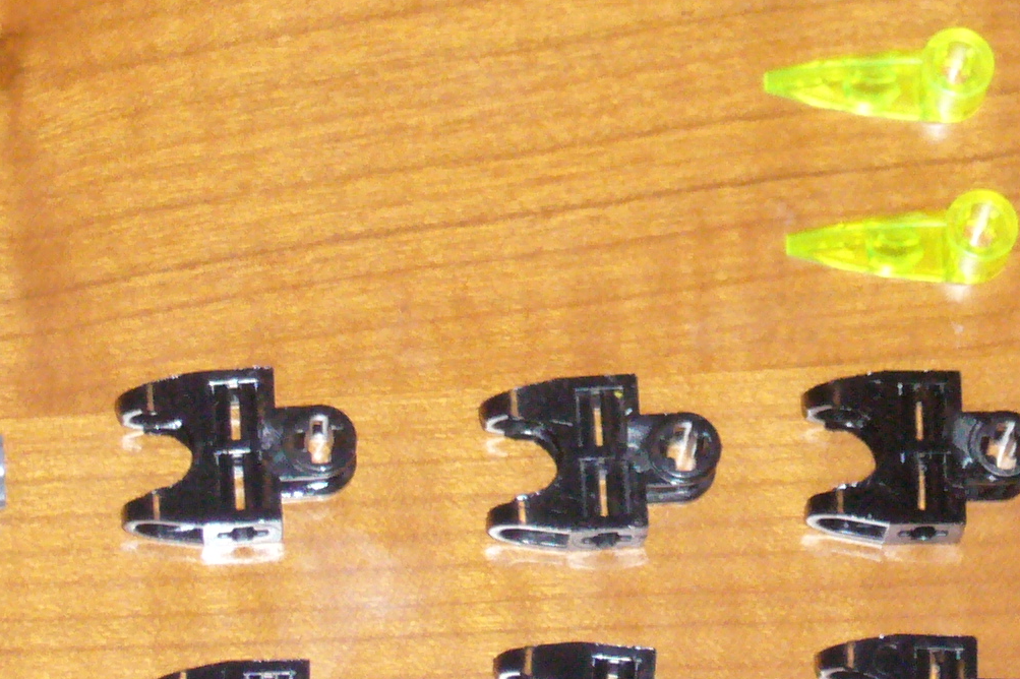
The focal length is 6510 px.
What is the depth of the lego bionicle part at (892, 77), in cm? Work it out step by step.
Opposite edges: (767, 91), (985, 40)
Real size ≈ 2.3 cm
Apparent size = sqrt((985 - 767)^2 + (91 - 40)^2) = 224 px
Depth = focal length * real size / apparent size = 6510 * 2.3 / 224 = 66.8 cm
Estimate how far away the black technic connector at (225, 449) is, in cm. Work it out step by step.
Opposite edges: (121, 424), (353, 424)
Real size ≈ 2.3 cm
Apparent size = 353 - 121 = 232 px
Depth = focal length * real size / apparent size = 6510 * 2.3 / 232 = 64.5 cm
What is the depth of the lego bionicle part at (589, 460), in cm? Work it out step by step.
Opposite edges: (485, 426), (714, 427)
Real size ≈ 2.3 cm
Apparent size = sqrt((714 - 485)^2 + (427 - 426)^2) = 229 px
Depth = focal length * real size / apparent size = 6510 * 2.3 / 229 = 65.4 cm
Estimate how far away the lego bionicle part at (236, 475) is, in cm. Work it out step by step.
Opposite edges: (123, 424), (354, 424)
Real size ≈ 2.3 cm
Apparent size = 354 - 123 = 231 px
Depth = focal length * real size / apparent size = 6510 * 2.3 / 231 = 64.8 cm
